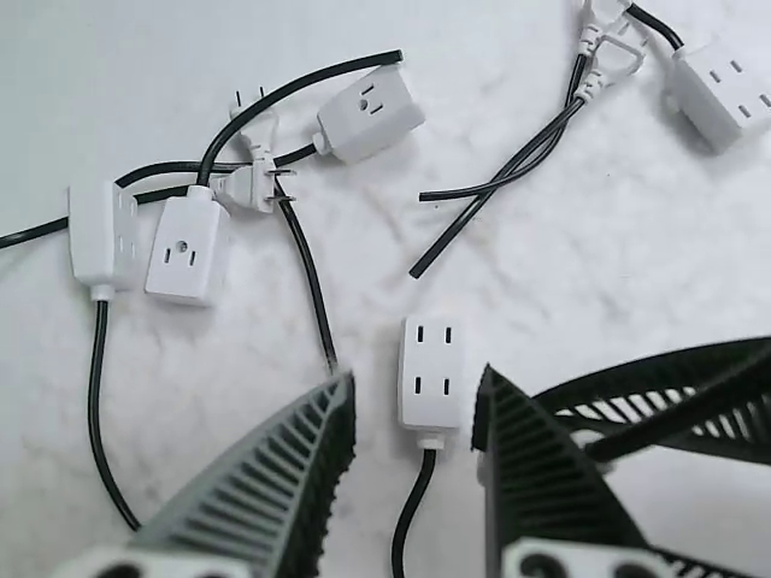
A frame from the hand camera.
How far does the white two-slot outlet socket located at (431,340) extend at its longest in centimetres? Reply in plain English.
The real-world length of the white two-slot outlet socket located at (431,340) comes to approximately 5 cm.
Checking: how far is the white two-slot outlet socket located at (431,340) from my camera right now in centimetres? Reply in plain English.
The camera is separated from the white two-slot outlet socket located at (431,340) by 23 cm.
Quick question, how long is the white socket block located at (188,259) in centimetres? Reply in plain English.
Taking its longest dimension, the white socket block located at (188,259) measures about 6 cm.
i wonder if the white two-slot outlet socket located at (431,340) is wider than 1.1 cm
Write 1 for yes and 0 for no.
1
